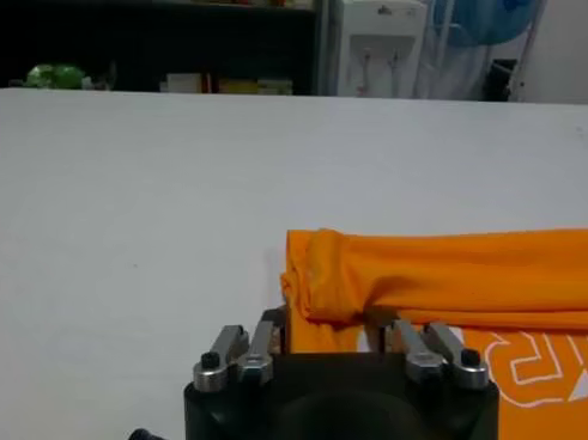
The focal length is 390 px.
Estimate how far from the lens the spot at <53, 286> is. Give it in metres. roughly 0.238 m
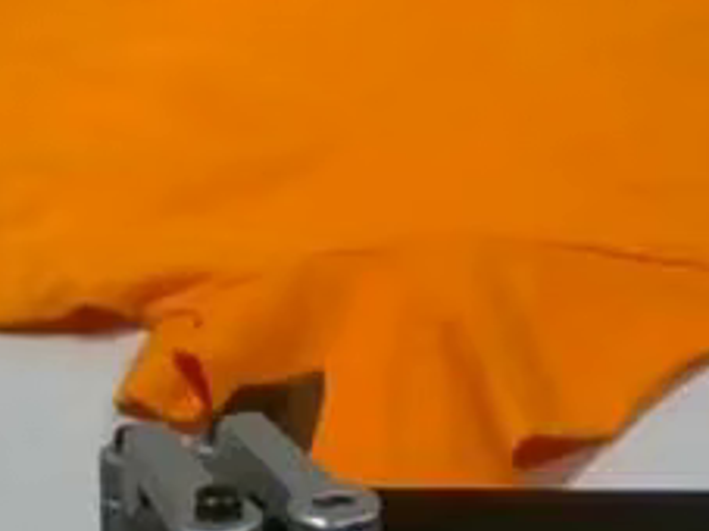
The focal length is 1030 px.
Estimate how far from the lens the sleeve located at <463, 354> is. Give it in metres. roughly 0.306 m
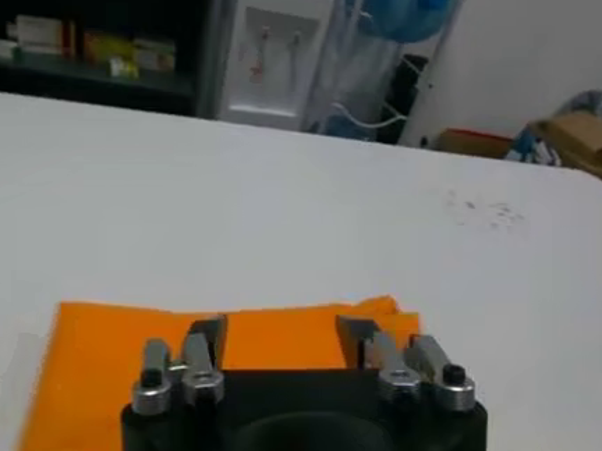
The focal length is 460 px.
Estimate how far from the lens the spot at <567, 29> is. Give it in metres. roughly 2.042 m
